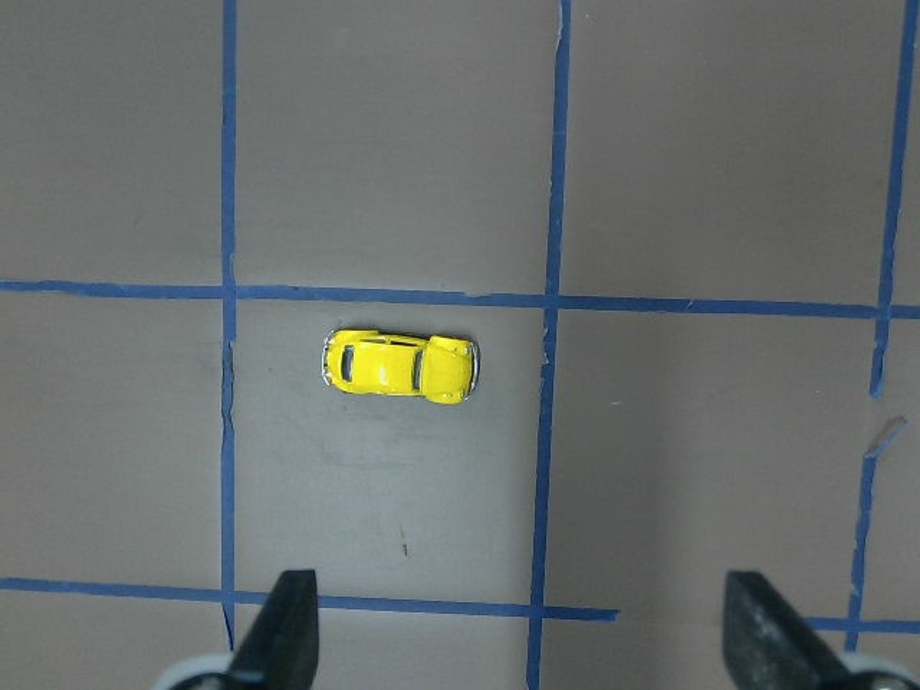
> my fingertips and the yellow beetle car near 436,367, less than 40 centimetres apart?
yes
